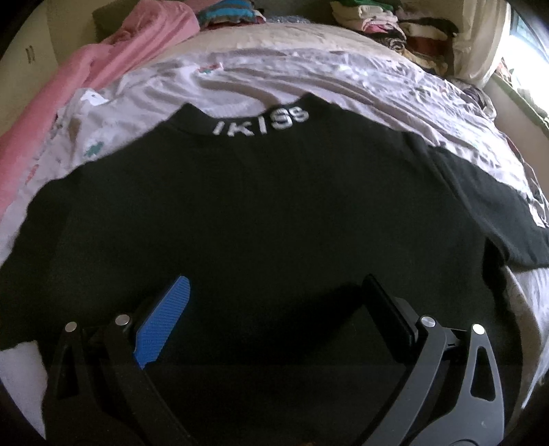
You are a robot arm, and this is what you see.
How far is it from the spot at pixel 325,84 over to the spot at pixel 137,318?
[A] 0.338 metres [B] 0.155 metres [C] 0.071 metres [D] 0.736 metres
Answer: A
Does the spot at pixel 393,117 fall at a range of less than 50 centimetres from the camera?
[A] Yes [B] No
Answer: A
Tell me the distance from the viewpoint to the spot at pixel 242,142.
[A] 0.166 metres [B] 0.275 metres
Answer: A
